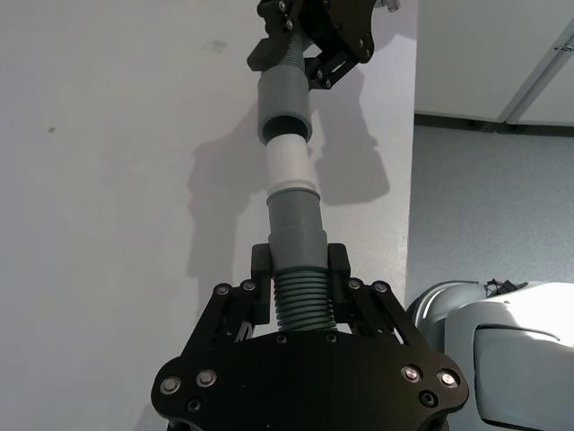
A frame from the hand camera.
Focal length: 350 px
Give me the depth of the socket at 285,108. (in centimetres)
19.3
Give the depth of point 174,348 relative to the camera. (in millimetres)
223
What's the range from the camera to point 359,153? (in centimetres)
30.5
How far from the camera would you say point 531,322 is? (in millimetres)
620
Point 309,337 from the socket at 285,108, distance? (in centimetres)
12.3
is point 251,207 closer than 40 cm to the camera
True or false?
True.
